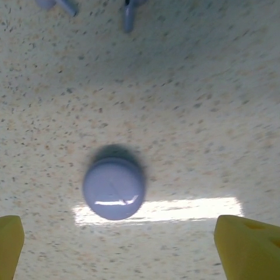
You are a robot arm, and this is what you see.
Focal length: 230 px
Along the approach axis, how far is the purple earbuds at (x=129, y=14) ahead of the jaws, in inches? ~4.2 inches
